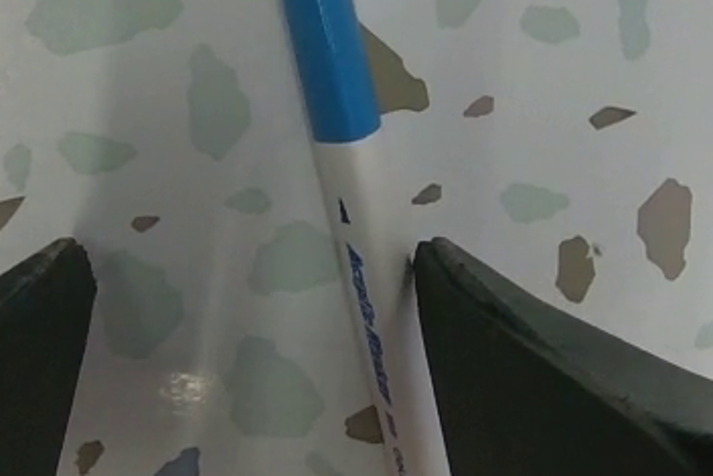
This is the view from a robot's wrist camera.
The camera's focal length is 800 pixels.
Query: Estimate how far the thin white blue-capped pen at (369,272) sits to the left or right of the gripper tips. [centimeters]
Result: About 2.4 centimeters right, I think.
